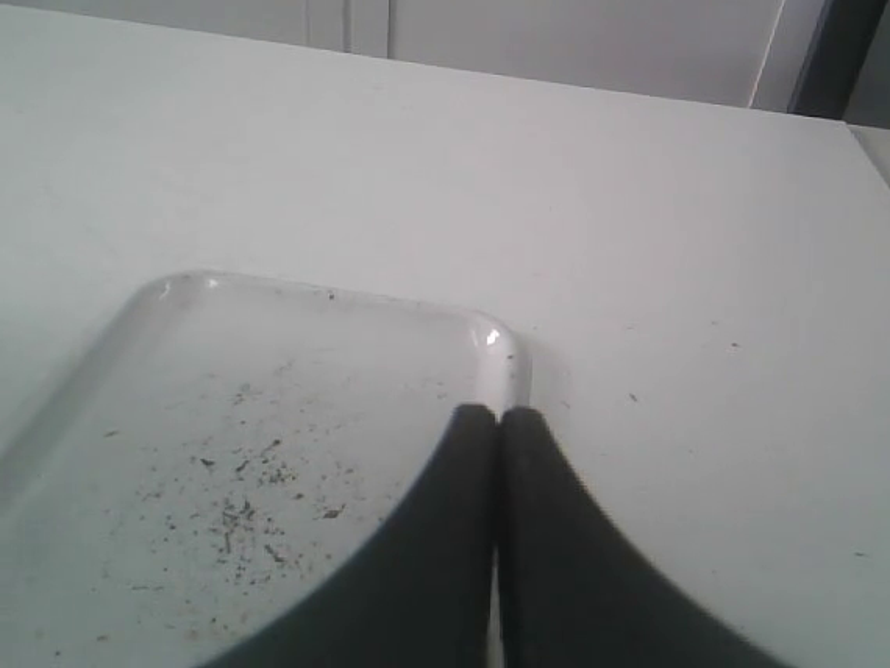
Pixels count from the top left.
the tray seen at column 247, row 422 ahead of fingertips along the tool axis:
18.6 centimeters.
the tray seen at column 247, row 422 side-to-side offset relative to the gripper:
Left: 10.5 centimeters.
